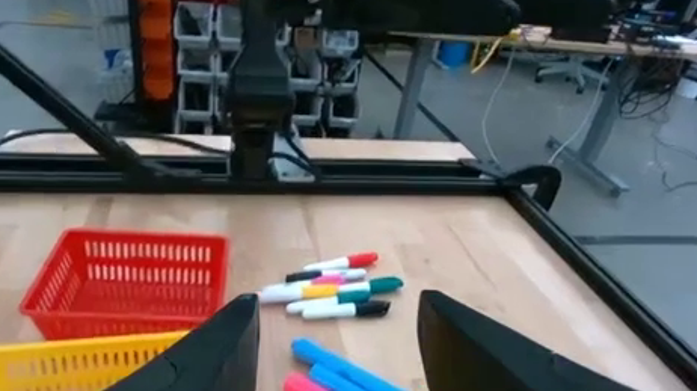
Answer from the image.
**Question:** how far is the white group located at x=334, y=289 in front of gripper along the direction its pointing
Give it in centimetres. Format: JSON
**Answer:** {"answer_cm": 32.9}

